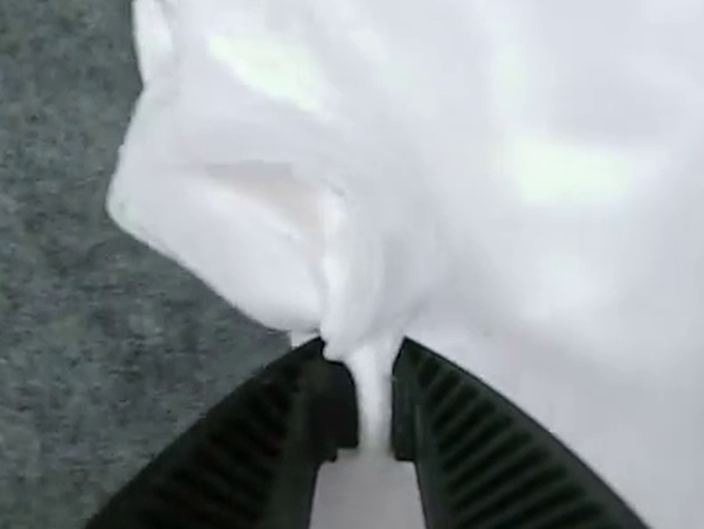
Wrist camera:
> how far away is the surface at (506, 429) from the surface at (355, 273)
Use mm.
40mm
> How far away does the surface at (506, 429) sit from the point where this was shot in mm?
109mm
> Work out how far the surface at (600, 167) is from the surface at (642, 391). Use mm.
50mm
> depth of the surface at (15, 411)
Use mm.
198mm
> What distance separates the surface at (355, 273) from the camera in mm?
137mm
> is the surface at (600, 167) further away than 300mm from cam
no
